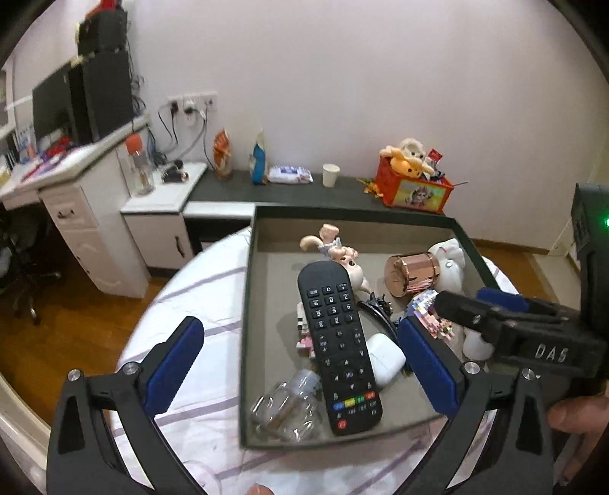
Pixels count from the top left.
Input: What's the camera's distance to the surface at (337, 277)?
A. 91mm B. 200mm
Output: B
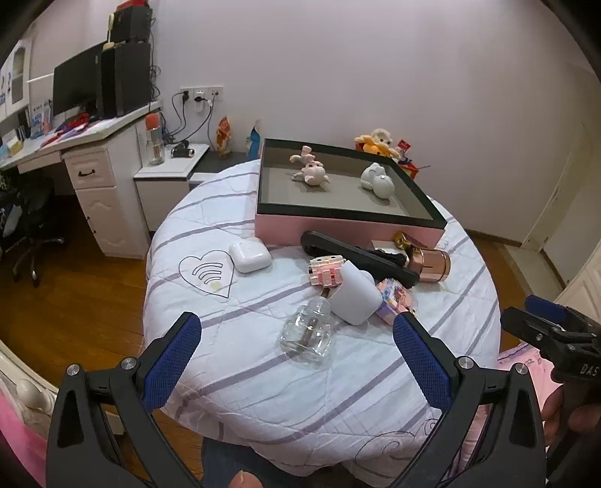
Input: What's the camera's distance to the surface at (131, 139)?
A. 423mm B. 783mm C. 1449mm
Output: B
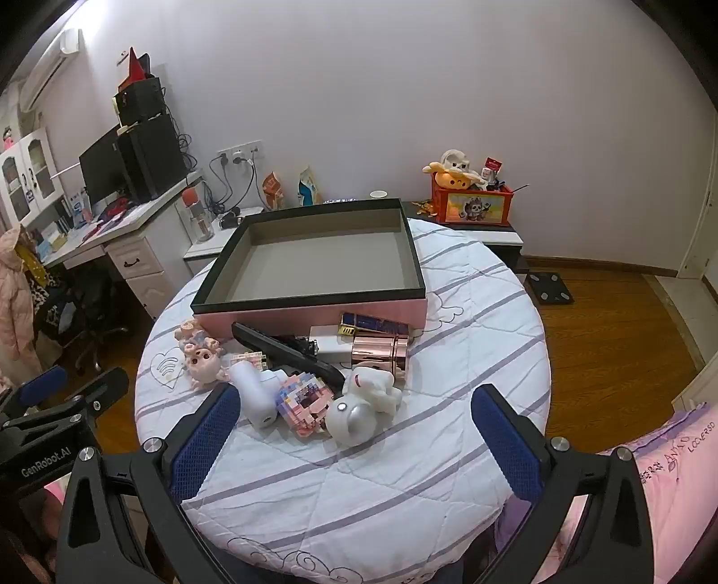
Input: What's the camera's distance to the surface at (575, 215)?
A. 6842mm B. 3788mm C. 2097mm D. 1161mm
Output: D
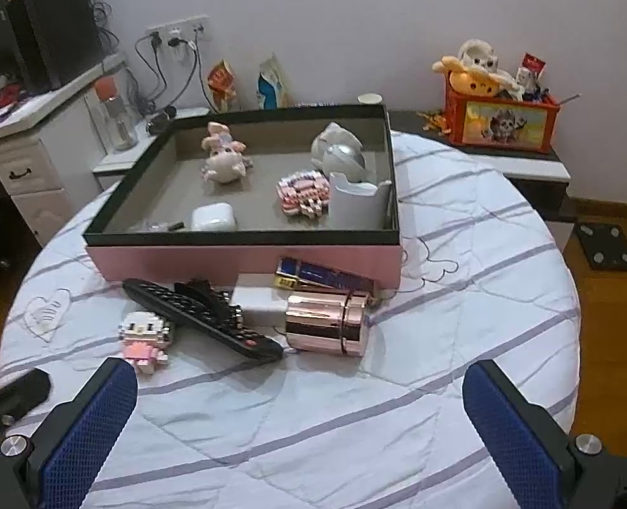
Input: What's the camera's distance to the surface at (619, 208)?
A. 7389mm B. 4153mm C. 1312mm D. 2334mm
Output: C
